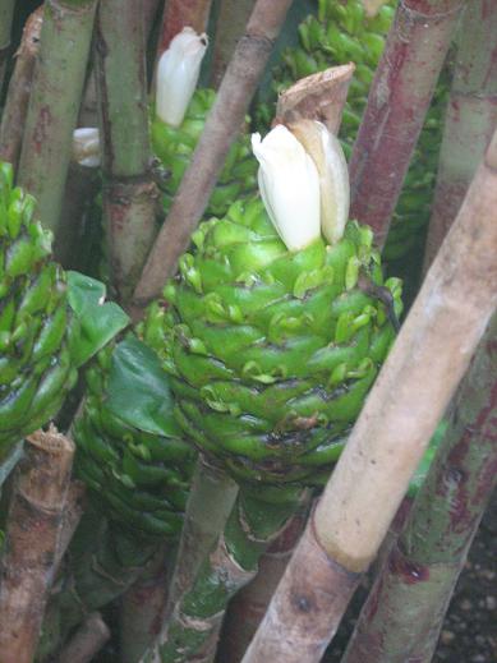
longest dimension the white flower bud near 289,187
Report lengths in millimetres. Format: JSON Answer: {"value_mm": 47}
Does the green cone-shaped inflorescence near 272,344 surpass 40 mm in width? Format: JSON Answer: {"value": true}
Of the white flower bud near 289,187 and the green leaf near 141,388, which has the smaller depth? Format: JSON Answer: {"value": "white flower bud"}
Could you tell me the width of the green leaf near 141,388? Report lengths in millimetres. Format: JSON Answer: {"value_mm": 30}
